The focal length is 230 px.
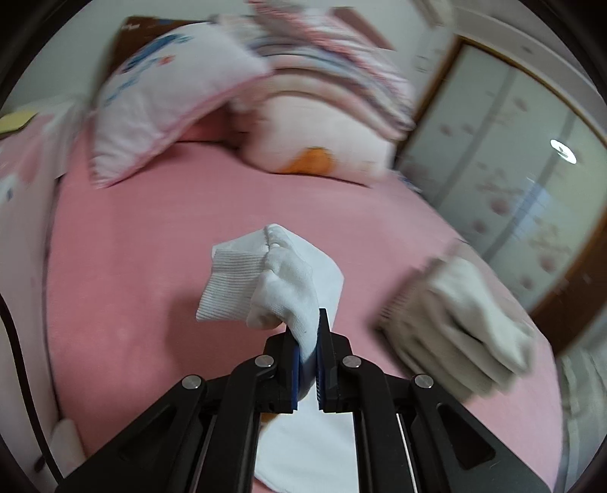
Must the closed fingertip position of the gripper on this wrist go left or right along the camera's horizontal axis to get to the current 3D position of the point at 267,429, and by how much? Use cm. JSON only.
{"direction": "left", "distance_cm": 3.0}

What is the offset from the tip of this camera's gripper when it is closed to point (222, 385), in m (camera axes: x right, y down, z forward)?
(-0.026, 0.007, -0.065)

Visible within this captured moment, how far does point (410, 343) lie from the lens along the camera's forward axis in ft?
0.993

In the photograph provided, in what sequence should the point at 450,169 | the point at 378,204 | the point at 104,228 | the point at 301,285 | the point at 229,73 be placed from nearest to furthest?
the point at 301,285 < the point at 104,228 < the point at 229,73 < the point at 378,204 < the point at 450,169

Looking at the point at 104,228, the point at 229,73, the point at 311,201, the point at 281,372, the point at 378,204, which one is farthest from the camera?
the point at 378,204

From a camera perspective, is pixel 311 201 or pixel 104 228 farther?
pixel 311 201

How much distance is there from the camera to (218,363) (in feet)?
0.651

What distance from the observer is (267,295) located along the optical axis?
101 mm

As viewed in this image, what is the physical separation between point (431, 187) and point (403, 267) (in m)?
1.883

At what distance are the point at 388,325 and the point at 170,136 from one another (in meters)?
0.503

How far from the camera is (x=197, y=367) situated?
0.611 ft

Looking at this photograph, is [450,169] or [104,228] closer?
[104,228]

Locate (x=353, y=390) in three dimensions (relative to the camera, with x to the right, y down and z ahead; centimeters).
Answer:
(1.7, 4.3, 6.5)

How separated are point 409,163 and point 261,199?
219.1 cm

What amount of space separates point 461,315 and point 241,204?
0.408m

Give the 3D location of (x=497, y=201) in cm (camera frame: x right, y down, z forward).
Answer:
(172.2, -49.2, 147.6)

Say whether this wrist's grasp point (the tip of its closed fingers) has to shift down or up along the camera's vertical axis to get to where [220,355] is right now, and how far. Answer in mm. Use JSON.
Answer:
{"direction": "down", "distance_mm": 62}

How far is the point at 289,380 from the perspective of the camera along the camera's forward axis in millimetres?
69

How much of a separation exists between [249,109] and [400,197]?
0.977m

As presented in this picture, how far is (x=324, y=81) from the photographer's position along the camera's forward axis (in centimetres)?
46.7

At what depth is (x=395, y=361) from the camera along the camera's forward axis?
11.54 inches

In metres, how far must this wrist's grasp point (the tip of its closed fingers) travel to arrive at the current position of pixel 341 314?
0.205

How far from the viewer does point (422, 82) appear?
59.12 inches

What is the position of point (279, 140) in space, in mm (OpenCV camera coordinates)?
(-58, -293, 537)

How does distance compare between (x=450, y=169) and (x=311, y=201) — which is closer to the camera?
(x=311, y=201)

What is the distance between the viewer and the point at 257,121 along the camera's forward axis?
0.516m

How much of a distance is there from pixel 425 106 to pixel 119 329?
2.731 metres
